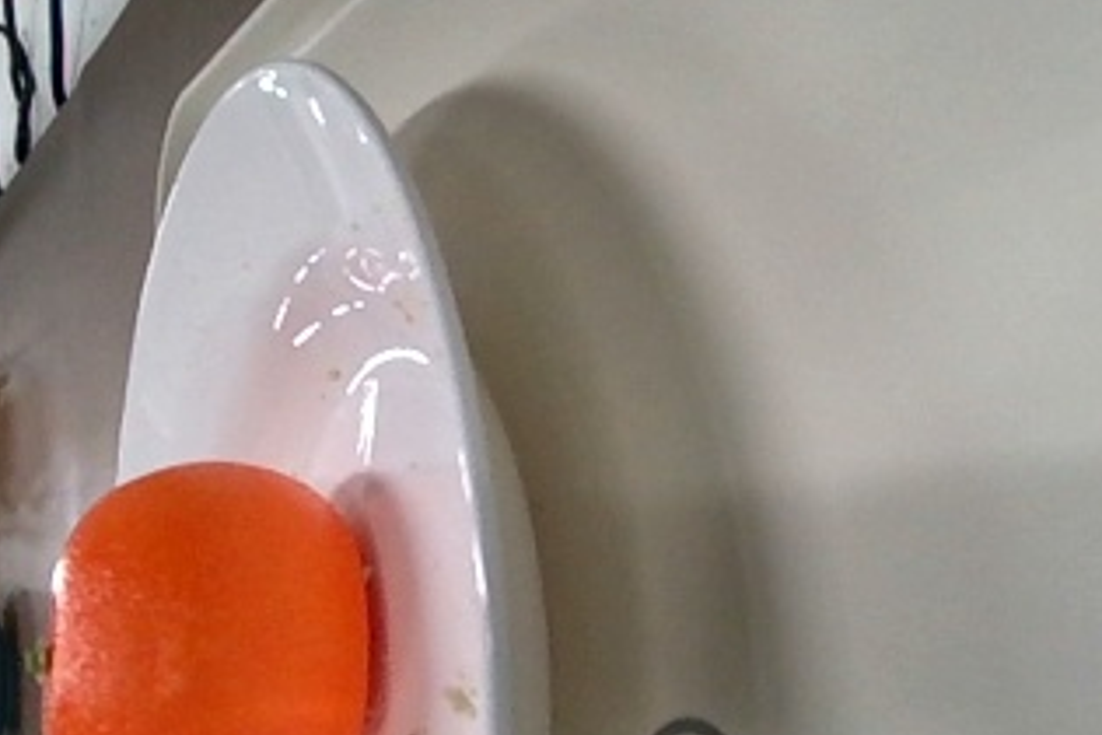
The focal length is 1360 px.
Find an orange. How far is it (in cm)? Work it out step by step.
Position in the image: (211, 624)
Endpoints: (52, 643), (370, 669)
Size in the image = √((370 − 52)² + (669 − 643)²) = 319 px
True size ≈ 5.8 cm
Depth = focal length × true size ÷ size in the image = 1360 × 5.8 ÷ 319 = 24.7 cm
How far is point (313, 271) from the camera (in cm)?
27.6
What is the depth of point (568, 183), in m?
0.217
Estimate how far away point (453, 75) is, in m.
0.254
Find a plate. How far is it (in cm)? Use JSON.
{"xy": [299, 344], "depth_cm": 29.1}
